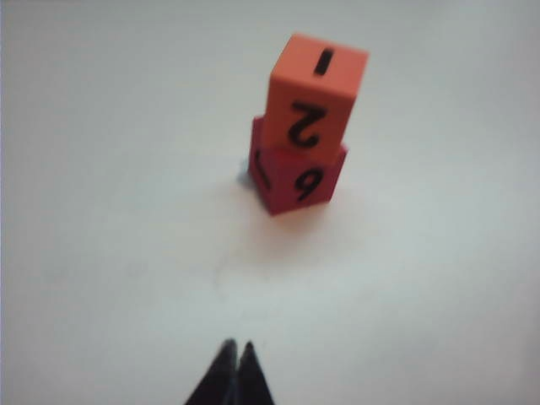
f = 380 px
Hey, is the hand aimed at the red block at column 291, row 181 to within about 5 cm?
yep
Hey, is the hand aimed at the orange block at column 315, row 78 to within about 3 cm?
nope
how far ahead along the gripper direction is the orange block at column 315, row 78
[cm]
approximately 16 cm
Measured only along the gripper's pointing direction, how far away from the fingertips is the red block at column 291, row 181 in cm?
approximately 17 cm
